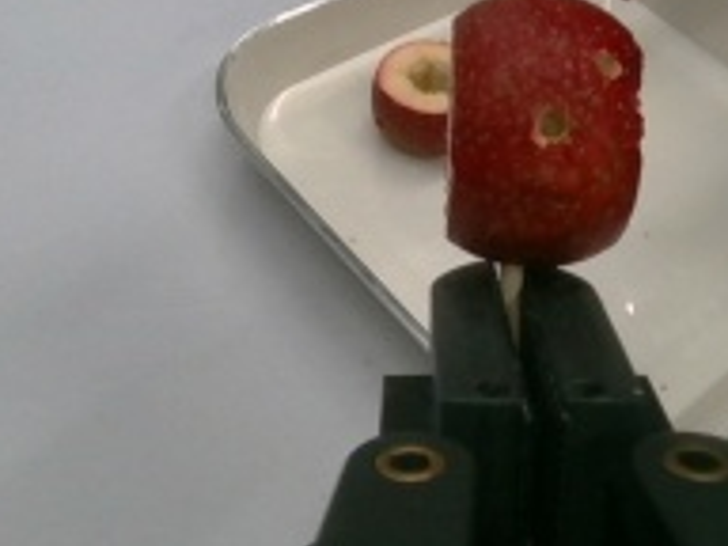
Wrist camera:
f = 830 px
Q: Camera distance of the spot at [240, 180]? I need it in cm.
A: ~20.9 centimeters.
Q: Camera distance of the spot at [123, 138]? I need it in cm.
A: ~21.5 centimeters.
Q: Camera distance of the spot at [77, 51]? I need it in cm.
A: ~23.3 centimeters.
Q: Camera distance of the spot at [650, 218]? I need it in cm.
A: ~20.5 centimeters.
Q: Camera distance of the spot at [172, 396]? I need it in cm.
A: ~17.4 centimeters.
